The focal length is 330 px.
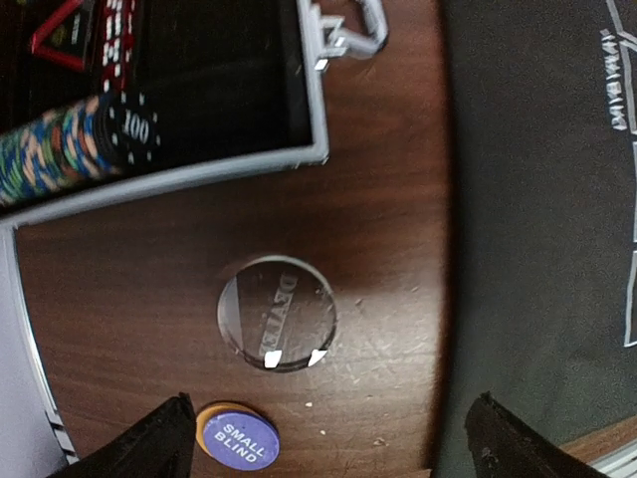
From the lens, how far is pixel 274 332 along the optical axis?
0.170 metres

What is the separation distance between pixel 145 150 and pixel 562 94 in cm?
23.0

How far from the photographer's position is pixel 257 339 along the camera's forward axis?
0.171 metres

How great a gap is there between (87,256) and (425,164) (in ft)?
0.646

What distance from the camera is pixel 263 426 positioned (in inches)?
6.70

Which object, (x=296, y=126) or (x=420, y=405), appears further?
(x=420, y=405)

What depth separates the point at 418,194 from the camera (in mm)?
162

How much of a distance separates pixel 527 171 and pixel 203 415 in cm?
22.9

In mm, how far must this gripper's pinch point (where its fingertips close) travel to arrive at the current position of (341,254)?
88

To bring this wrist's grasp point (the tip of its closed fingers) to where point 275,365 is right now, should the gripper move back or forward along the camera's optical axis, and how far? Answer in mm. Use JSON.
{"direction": "forward", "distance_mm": 80}

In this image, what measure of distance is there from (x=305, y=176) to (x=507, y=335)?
13.7 cm

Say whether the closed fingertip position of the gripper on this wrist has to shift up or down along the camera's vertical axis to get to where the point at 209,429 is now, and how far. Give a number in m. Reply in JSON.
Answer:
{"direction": "down", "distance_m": 0.054}

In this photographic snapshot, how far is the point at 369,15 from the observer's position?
14.2 centimetres

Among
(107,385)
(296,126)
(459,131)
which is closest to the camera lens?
(296,126)

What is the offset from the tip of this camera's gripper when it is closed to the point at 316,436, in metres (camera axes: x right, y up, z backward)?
(-0.008, -0.061, -0.087)

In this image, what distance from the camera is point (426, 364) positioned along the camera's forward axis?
17.5cm

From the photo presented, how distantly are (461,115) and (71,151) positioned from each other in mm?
186

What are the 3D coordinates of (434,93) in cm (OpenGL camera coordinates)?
(5.5, 8.1, -15.5)

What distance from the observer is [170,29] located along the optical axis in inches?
5.44

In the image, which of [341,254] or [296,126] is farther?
[341,254]

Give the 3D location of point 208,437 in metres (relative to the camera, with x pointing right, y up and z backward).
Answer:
(-0.071, -0.113, -0.170)

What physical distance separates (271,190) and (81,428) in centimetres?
22.8

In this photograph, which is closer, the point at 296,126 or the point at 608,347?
the point at 296,126

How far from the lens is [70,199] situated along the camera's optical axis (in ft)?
0.418

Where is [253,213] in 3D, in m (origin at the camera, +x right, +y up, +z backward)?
(-0.037, 0.017, -0.162)

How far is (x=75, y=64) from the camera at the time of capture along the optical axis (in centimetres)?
13.2

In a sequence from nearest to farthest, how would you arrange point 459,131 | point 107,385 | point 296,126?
1. point 296,126
2. point 459,131
3. point 107,385
